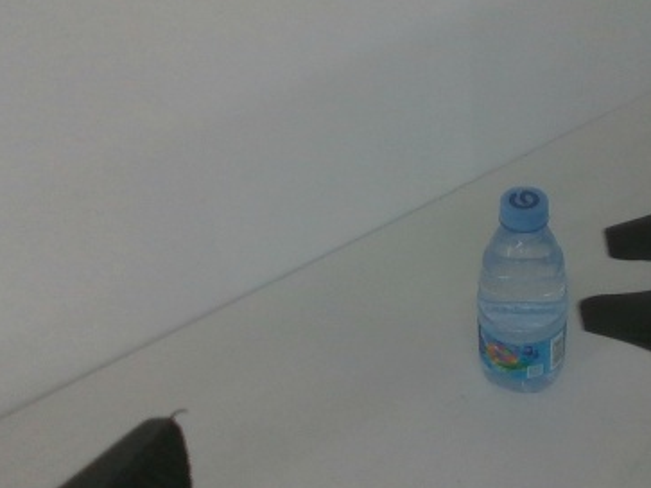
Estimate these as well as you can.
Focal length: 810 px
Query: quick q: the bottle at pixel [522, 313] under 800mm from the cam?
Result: Yes
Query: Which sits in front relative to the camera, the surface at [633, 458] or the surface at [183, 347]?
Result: The surface at [633, 458]
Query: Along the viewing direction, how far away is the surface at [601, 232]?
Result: Roughly 710mm
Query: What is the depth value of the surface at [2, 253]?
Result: Roughly 598mm
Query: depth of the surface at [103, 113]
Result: Roughly 579mm
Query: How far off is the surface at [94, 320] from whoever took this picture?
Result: Roughly 665mm
